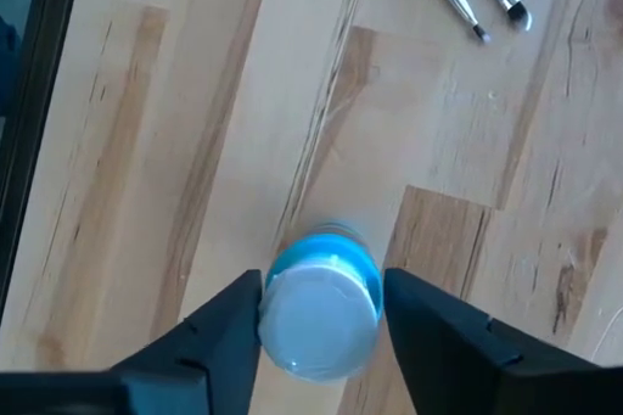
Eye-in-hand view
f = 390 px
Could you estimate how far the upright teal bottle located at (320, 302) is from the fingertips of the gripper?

2.3 centimetres

